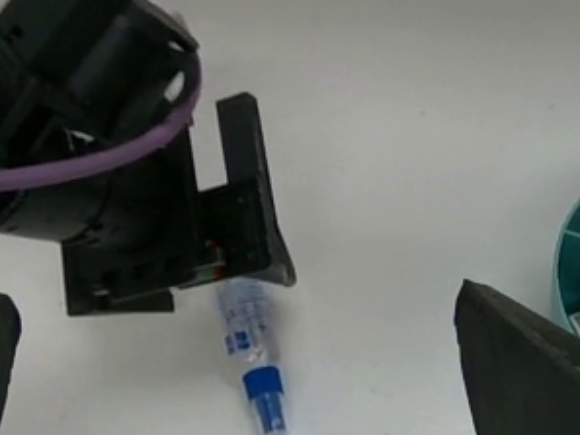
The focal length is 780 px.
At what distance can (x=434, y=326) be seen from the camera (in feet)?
1.56

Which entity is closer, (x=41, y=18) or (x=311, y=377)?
(x=41, y=18)

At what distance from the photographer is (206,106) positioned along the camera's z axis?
2.005ft

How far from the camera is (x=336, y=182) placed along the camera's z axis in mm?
547

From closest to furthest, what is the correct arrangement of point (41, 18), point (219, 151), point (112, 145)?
point (41, 18)
point (112, 145)
point (219, 151)

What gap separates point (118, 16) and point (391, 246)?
276mm

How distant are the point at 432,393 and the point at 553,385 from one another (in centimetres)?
36.8

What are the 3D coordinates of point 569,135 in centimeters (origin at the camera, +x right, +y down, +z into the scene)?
(18.6, -5.5, 52.1)

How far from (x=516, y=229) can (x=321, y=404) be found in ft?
0.54

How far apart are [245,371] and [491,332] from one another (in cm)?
35.5

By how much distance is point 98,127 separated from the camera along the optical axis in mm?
304

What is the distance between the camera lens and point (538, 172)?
20.16 inches

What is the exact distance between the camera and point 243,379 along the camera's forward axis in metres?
0.47

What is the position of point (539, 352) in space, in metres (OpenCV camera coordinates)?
(0.034, 0.019, 0.108)

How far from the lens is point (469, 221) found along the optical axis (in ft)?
1.66

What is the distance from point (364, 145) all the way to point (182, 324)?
0.18m

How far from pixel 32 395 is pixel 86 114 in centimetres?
29.2

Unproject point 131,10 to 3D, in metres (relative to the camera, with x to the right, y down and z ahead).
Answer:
(-0.060, -0.079, 0.290)

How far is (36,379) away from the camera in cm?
52.6

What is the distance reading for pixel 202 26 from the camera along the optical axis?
660 mm

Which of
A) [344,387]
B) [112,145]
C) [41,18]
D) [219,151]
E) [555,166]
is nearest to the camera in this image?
[41,18]

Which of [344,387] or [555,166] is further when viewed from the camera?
[555,166]

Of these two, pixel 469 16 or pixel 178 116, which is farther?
pixel 469 16
